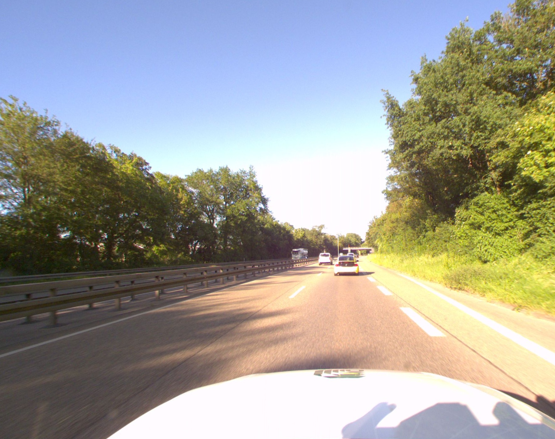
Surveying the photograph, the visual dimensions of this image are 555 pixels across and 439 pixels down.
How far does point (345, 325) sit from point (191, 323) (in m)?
3.46

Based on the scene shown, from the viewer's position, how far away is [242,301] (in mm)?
10427

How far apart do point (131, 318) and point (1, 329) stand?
3.11 metres

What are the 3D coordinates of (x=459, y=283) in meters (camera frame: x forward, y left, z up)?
(10.88, -7.22, -2.46)

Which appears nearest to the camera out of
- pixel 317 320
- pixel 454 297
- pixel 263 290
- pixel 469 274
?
pixel 317 320

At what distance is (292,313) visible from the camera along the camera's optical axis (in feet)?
25.5

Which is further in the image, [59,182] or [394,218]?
[394,218]

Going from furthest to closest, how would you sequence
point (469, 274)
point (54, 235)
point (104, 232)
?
point (104, 232) → point (54, 235) → point (469, 274)

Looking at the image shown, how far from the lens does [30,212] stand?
26900 millimetres

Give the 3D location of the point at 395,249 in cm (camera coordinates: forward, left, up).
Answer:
(4568, -1887, -464)

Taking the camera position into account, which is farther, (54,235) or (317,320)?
(54,235)

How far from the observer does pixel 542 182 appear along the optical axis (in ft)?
36.9

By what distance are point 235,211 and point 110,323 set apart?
5203cm

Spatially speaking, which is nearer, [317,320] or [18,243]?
[317,320]

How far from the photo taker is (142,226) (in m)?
35.6

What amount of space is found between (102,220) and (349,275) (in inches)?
870

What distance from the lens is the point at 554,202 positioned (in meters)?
11.0

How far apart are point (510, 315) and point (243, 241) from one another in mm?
64755

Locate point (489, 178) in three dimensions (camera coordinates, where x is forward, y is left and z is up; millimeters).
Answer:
(17599, -13449, 2658)

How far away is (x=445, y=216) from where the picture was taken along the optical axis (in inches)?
1012

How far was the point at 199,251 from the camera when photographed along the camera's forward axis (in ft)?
176

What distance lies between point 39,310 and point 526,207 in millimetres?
17531

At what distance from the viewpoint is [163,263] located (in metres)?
41.6
